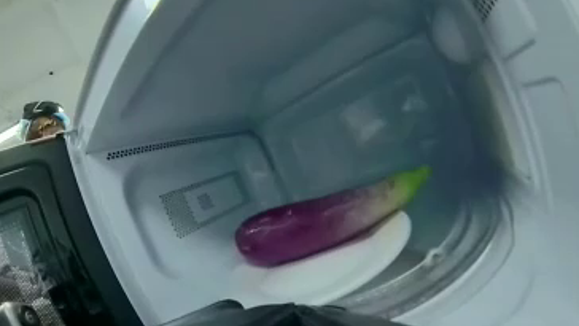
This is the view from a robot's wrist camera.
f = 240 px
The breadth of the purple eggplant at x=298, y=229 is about 34 mm.
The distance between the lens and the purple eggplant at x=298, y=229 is 168 mm.
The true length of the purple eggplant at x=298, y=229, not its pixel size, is 134 mm.
